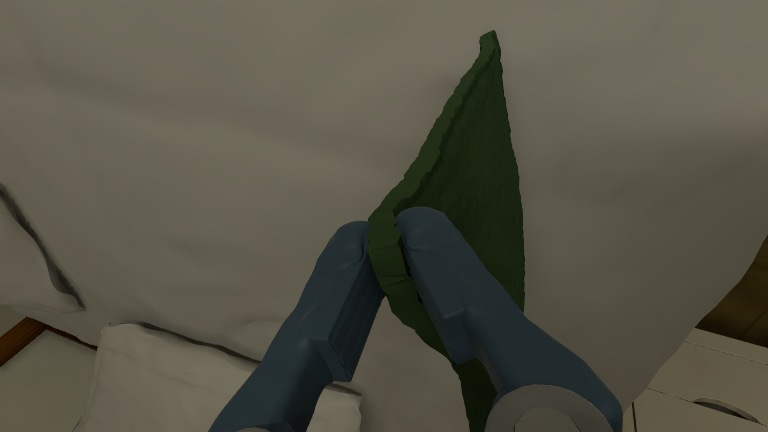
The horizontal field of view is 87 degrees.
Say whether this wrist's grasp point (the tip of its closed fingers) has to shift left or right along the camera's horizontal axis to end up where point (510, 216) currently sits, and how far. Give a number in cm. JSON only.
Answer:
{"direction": "right", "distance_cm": 7.7}

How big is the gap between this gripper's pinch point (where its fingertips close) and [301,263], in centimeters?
49.4

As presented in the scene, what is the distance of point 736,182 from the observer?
333 millimetres

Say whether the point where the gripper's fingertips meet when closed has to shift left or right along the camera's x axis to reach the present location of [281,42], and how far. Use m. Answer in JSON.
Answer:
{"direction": "left", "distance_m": 0.103}

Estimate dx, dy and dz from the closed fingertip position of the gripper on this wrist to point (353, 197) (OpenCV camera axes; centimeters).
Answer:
(-3.9, -3.0, 36.5)

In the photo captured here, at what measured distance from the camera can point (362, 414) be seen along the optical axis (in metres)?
0.840

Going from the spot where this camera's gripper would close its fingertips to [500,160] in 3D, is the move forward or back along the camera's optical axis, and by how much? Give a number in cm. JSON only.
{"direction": "forward", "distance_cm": 13.0}

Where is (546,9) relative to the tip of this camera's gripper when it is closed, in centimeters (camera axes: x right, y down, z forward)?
(11.9, -16.2, 18.1)

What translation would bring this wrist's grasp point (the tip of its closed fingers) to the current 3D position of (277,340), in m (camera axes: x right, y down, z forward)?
(-0.027, 0.020, -0.031)

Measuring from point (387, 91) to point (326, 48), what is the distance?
70 mm

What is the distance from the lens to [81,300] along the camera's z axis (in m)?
1.007

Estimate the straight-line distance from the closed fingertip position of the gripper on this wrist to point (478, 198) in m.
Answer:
0.092

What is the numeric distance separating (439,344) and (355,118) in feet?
1.077

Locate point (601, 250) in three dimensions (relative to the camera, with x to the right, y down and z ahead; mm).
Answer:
(220, 35, 411)

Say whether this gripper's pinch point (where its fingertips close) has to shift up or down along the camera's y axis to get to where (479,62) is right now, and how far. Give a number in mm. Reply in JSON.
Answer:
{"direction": "up", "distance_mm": 98}

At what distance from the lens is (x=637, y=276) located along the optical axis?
41.3 centimetres

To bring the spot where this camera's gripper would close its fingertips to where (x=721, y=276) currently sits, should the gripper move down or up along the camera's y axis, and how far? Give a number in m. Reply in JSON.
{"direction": "down", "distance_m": 0.049}

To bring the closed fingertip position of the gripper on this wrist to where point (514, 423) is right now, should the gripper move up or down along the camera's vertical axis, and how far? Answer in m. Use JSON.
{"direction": "down", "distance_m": 0.023}

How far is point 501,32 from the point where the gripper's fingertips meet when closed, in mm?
268

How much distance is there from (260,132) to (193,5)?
5.58 inches
